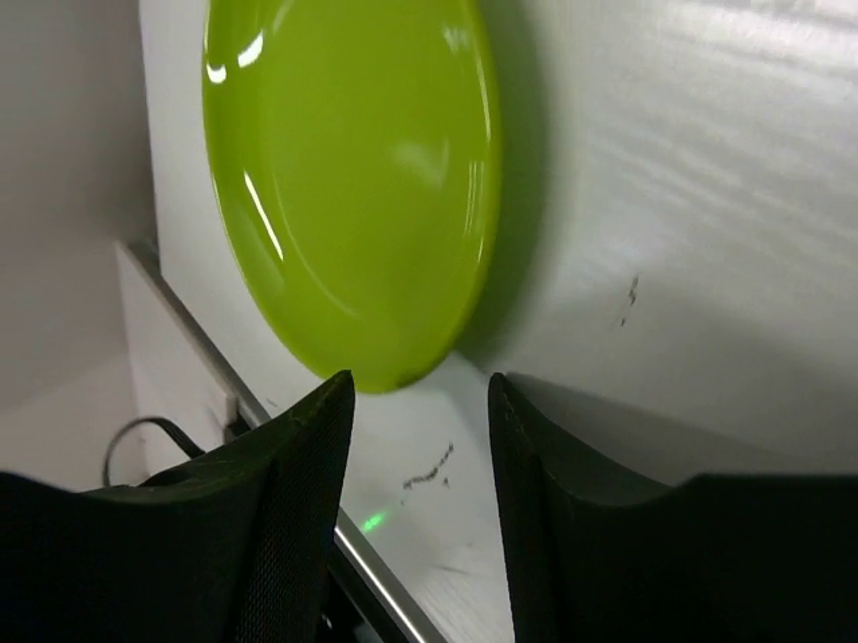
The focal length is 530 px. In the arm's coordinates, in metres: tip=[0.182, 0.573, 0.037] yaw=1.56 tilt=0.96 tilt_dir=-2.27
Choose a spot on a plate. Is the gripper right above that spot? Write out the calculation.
Plate: at (350, 113)
Spot straight below the gripper: (462, 369)
Offset right in the image ≈ -0.042 m
Offset up in the image ≈ 0.075 m
Image right, in the arm's axes = (cos(yaw), sin(yaw)) = (cos(1.56), sin(1.56)) = (0.011, 1.000)
Image up, in the arm's axes = (-sin(yaw), cos(yaw)) = (-1.000, 0.011)
Move = offset right × image right + offset up × image up = -0.042 × (0.011, 1.000) + 0.075 × (-1.000, 0.011) = (-0.075, -0.041) m
Target = tip + move = (0.182, 0.573) + (-0.075, -0.041) = (0.107, 0.532) m
Length of the move = √((-0.075)² + (-0.041)²) = 0.085 m
Lined up (within 0.02 m)? 0.085 ≥ 0.02, so no
